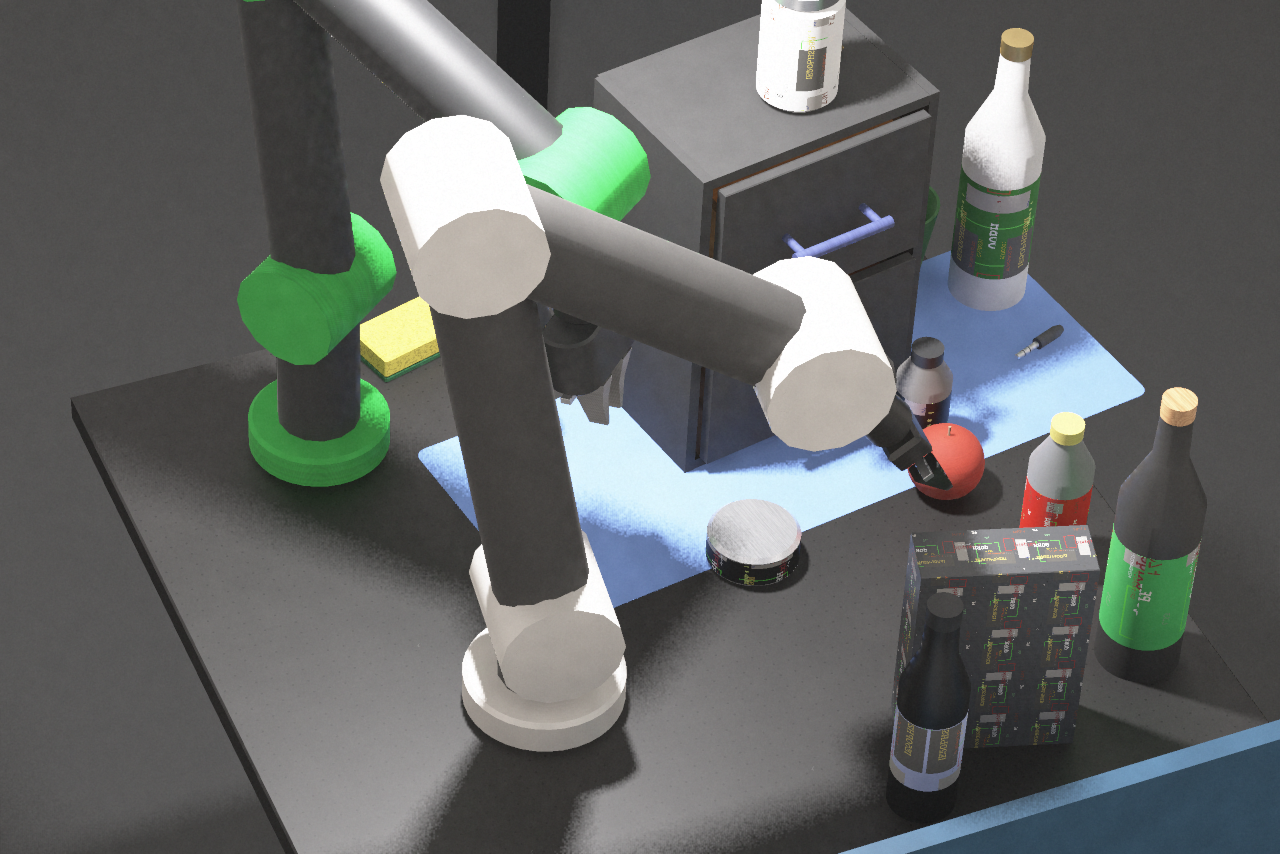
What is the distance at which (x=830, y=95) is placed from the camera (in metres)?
3.69

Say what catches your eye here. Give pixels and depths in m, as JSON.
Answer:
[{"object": "bottle", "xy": [1153, 552], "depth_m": 3.560}, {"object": "sponge", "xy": [399, 340], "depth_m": 3.919}]

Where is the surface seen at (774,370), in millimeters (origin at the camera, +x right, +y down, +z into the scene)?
(108, -45, 3332)

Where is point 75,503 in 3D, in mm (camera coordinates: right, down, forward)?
(-683, 93, 5042)

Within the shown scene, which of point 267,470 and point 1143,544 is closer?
point 1143,544

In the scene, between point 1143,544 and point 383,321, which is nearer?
point 1143,544

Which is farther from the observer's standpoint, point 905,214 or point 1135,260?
point 1135,260

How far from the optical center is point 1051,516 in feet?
12.17

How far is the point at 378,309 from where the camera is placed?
209.83 inches

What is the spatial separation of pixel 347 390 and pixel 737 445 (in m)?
0.36

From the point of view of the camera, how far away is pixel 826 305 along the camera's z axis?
3354 mm

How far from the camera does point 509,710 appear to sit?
3.56 metres

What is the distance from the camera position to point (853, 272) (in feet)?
12.84

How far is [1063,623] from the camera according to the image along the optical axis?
350.4cm

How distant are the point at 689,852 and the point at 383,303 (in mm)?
1949

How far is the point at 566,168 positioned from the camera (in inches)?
134.87

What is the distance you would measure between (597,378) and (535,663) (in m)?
0.25

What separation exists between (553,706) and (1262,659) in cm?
158.4
